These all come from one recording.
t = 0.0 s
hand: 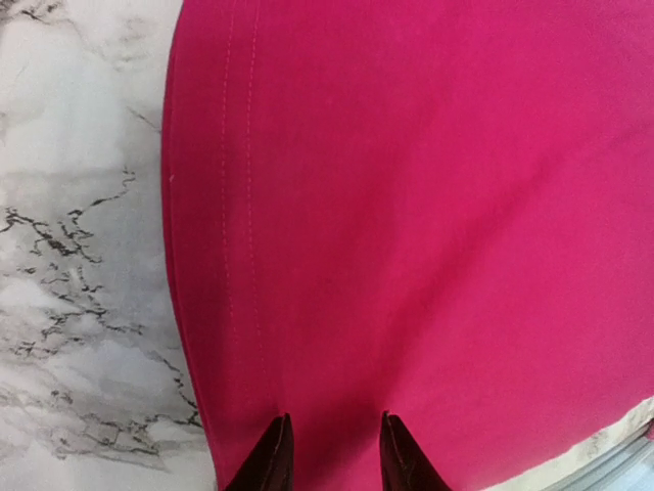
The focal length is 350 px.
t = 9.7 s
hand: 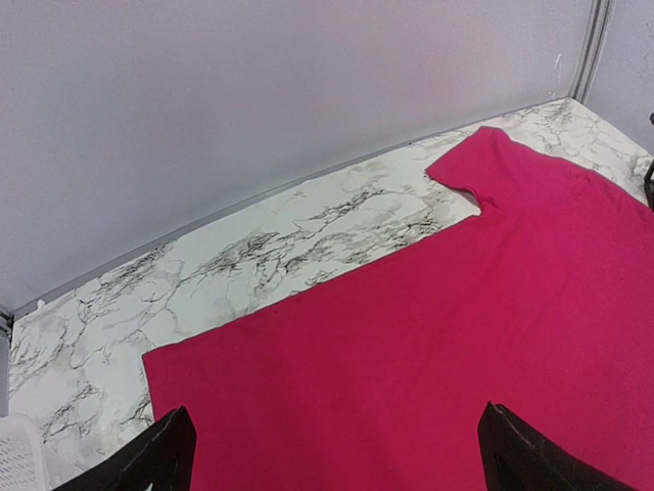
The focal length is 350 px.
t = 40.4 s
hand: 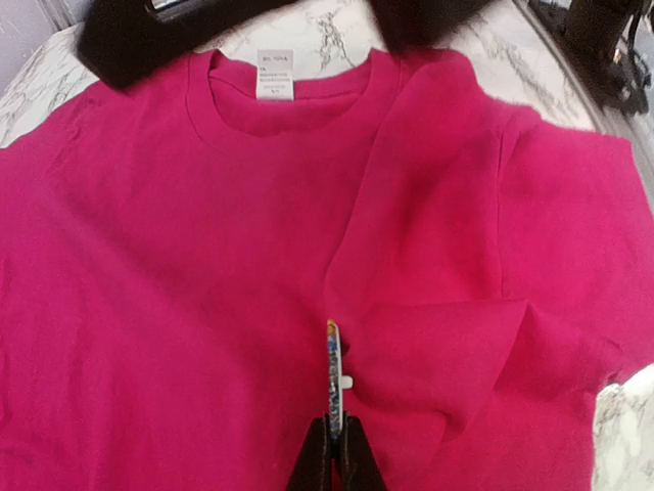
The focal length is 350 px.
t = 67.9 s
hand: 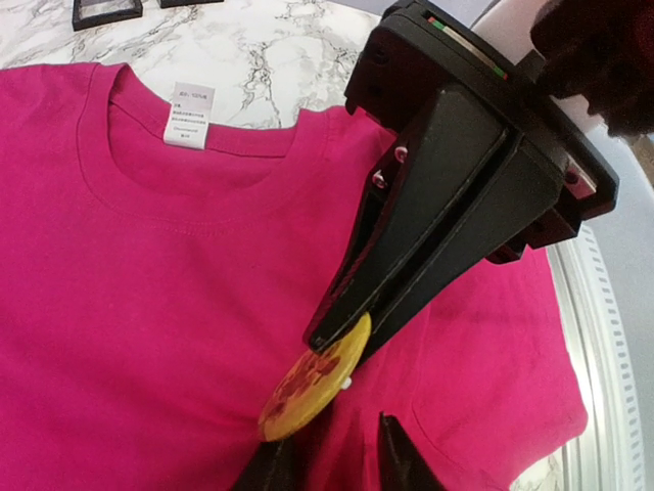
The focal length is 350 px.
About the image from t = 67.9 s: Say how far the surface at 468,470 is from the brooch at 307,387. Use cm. 11.6 centimetres
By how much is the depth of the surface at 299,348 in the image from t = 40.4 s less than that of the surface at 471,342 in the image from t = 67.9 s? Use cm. 3.0 centimetres
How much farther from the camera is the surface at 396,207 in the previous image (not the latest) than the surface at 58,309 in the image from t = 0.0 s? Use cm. 8.4 centimetres
